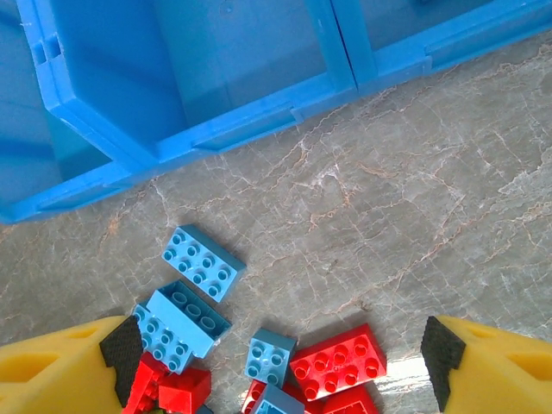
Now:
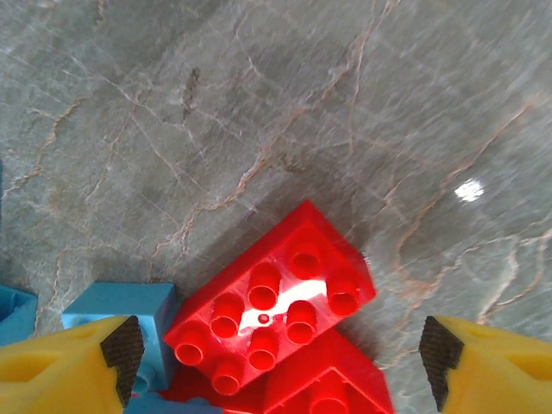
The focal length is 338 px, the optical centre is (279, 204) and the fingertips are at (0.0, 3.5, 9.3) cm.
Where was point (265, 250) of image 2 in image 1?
[343, 339]
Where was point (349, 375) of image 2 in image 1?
[366, 409]
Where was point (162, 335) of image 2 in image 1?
[288, 362]
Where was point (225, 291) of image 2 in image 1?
[322, 351]
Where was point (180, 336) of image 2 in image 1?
[298, 364]
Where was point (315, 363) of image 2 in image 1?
[352, 397]
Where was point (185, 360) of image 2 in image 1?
[298, 375]
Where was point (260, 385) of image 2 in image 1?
[325, 400]
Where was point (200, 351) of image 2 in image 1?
[306, 373]
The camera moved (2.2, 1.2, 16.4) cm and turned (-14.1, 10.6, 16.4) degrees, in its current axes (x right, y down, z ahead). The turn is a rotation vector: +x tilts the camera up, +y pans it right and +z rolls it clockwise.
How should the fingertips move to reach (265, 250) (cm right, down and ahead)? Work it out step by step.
In image 1: (343, 339)
Lens distortion: small, but there's too little parallax to triangulate reliably
Depth: about 10.3 cm
Right of the camera = (x - centre x) * depth / focal length = (265 - 279) * 10.3 / 338 = -0.4 cm
Down from the camera = (y - centre y) * depth / focal length = (250 - 204) * 10.3 / 338 = 1.4 cm
Offset = (right, down, depth) - fingertips = (-0.4, 1.4, 10.3) - (0.0, 3.5, 9.3) = (-0.4, -2.1, 1.0) cm
Would closing now pinch that exact spot? no
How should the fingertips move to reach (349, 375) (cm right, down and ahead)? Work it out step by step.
In image 1: (366, 409)
Lens distortion: small
Without the rotation = (366, 409) rotated by (14.1, -10.6, -16.4) degrees = (333, 284)
Disparity in y = 284 - 375 = -91 px
Pixels from centre = 284 - 204 = 80 px
Depth = (focal length * move down - pixels from centre * move ahead) / disparity = (338 * 1.2 - 80 * 16.4) / (-91) = (405.6 - 1312) / (-91) = -906.4 / (-91) = 10.0 cm
Right of the camera = (x - centre x) * depth / focal length = (349 - 279) * 10.0 / 338 = 2.1 cm
Down from the camera = (y - centre y) * depth / focal length = (375 - 204) * 10.0 / 338 = 5.1 cm
Offset = (right, down, depth) - fingertips = (2.1, 5.1, 10.0) - (0.0, 3.5, 9.3) = (2.1, 1.6, 0.7) cm
Would closing now pinch that exact spot? maybe
